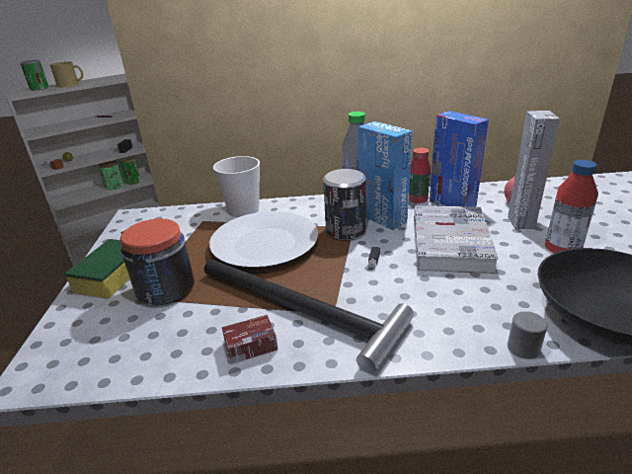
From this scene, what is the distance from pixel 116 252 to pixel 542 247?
2.314 feet

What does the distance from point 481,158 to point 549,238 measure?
19.2 cm

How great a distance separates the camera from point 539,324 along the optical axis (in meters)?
0.528

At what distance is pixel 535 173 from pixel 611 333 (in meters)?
0.323

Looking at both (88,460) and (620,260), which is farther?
(88,460)

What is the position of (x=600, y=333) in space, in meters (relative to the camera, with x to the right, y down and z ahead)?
(0.331, 0.112, 0.521)

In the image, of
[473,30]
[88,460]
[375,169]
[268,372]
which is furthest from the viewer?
[88,460]

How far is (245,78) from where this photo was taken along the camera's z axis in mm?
1119

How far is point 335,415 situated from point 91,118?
169.5cm

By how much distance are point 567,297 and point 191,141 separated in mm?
948

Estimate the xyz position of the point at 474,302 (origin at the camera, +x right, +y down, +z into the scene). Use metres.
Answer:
(0.225, 0.093, 0.636)

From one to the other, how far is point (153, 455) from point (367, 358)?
105.8 cm

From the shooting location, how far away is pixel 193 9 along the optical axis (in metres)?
1.035

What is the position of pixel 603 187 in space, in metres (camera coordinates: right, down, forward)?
(0.597, -0.103, 0.931)

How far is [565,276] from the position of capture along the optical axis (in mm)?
645

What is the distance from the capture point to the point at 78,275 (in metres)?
0.682

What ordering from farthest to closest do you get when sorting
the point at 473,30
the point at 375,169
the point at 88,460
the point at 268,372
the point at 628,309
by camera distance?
the point at 88,460
the point at 473,30
the point at 375,169
the point at 628,309
the point at 268,372

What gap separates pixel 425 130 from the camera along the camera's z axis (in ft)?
3.984

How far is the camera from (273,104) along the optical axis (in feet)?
3.787

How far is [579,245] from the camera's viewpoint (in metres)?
0.713

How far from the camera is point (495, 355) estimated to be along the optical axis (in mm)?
548

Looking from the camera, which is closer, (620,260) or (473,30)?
(620,260)

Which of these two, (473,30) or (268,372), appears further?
(473,30)
